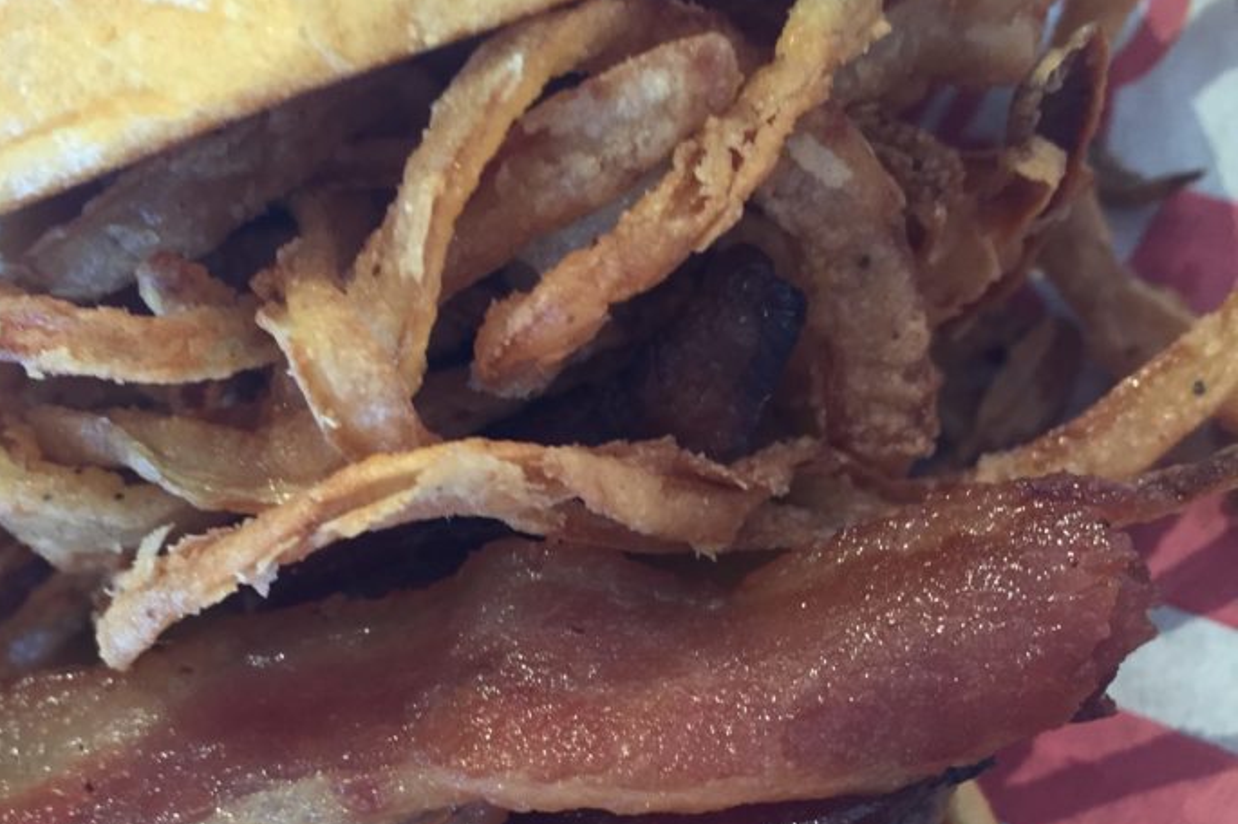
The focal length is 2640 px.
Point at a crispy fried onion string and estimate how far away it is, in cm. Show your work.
Position in the image: (452, 488)
Edges: (118, 577), (812, 449)
Span in pixels = √((812 − 118)² + (577 − 449)²) = 706 px
Physical span ≈ 6.0 cm
Distance = focal length × physical span / span in pixels = 2640 × 6.0 / 706 = 22.4 cm
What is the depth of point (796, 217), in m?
0.24
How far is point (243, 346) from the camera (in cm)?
23.2
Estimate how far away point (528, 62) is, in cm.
21.7
